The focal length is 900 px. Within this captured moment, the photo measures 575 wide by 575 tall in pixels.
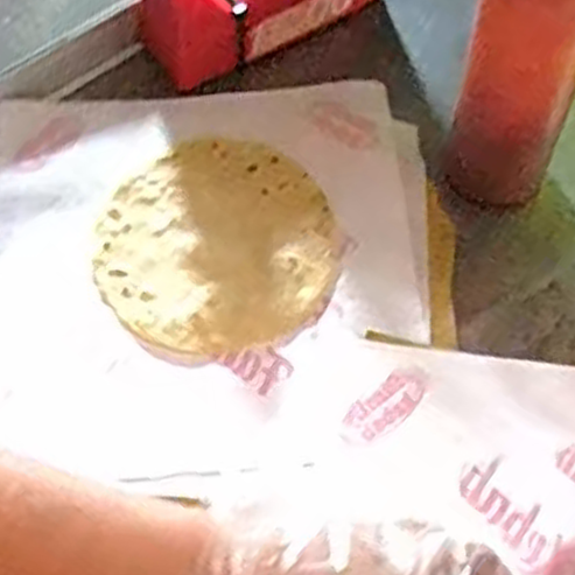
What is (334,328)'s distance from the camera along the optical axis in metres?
0.506

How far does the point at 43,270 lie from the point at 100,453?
0.401ft

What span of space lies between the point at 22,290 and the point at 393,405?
0.724 feet

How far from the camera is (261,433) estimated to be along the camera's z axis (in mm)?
476

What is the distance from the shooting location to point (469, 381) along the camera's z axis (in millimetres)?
481

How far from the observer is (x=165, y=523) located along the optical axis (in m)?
0.366

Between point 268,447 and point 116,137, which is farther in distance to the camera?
point 116,137

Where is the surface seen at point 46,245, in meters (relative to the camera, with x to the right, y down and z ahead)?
(-0.145, -0.025, 0.532)

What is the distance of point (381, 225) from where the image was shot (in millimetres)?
531

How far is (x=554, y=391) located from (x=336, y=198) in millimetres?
168

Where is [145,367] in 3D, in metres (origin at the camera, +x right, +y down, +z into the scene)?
(-0.079, 0.045, 0.494)

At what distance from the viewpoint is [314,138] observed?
56.5 cm

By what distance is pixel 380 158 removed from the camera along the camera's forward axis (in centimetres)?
55.2

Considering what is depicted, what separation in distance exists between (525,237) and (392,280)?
0.084 m

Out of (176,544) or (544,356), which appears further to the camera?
(544,356)

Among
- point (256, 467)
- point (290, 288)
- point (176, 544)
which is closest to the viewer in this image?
point (176, 544)

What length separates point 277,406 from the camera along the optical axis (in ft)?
1.593

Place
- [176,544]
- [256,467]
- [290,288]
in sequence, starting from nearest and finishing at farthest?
[176,544], [256,467], [290,288]

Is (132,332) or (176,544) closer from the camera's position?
(176,544)

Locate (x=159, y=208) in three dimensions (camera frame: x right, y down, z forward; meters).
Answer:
(-0.078, -0.048, 0.546)

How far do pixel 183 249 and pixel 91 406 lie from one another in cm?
11.2

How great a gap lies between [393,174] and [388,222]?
0.034m

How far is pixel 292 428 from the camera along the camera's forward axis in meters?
0.477
